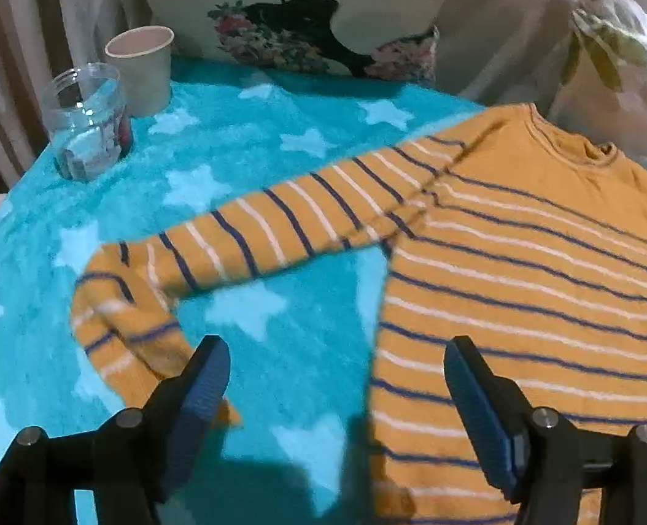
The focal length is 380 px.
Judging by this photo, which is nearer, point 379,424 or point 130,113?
point 379,424

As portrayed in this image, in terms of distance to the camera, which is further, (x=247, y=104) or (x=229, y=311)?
(x=247, y=104)

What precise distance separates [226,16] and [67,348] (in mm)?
346

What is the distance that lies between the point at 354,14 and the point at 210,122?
0.181m

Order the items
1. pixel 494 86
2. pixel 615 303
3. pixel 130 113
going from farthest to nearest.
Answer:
pixel 494 86 → pixel 130 113 → pixel 615 303

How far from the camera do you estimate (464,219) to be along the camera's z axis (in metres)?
0.299

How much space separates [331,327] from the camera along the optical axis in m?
0.247

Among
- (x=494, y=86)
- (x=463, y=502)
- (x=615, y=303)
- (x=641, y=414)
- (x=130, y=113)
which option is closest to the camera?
(x=463, y=502)

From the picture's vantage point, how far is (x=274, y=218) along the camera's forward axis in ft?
0.854

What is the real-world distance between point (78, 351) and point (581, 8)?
562 millimetres

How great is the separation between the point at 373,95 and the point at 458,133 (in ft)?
0.386

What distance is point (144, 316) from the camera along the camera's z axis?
176 millimetres

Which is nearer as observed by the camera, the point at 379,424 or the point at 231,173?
the point at 379,424

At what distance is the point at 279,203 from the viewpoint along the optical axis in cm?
27.0

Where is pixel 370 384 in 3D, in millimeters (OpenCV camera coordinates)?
(28, 74, 218)

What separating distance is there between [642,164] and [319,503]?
1.810ft

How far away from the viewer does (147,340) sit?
0.174 meters

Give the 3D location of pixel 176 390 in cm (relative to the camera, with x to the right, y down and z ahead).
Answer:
(-3.7, 3.2, 8.6)

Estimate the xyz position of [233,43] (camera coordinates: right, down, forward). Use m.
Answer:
(-0.104, -0.246, 0.367)

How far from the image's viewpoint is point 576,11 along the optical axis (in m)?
0.270

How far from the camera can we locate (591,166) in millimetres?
352

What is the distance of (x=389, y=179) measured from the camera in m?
0.297

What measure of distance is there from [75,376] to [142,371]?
6.0 centimetres
